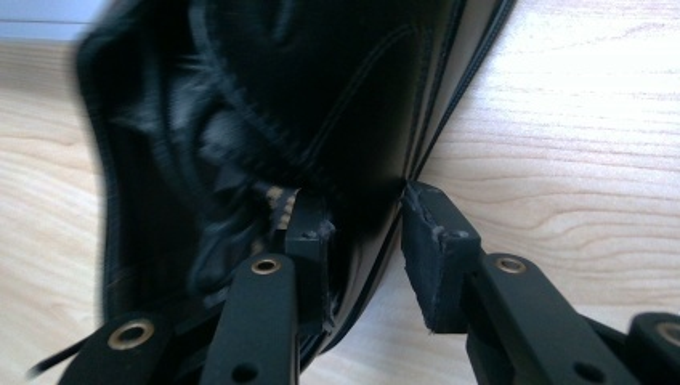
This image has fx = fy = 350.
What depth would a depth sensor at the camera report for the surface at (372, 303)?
183 mm
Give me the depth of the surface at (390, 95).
100 mm
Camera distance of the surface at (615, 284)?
142 mm
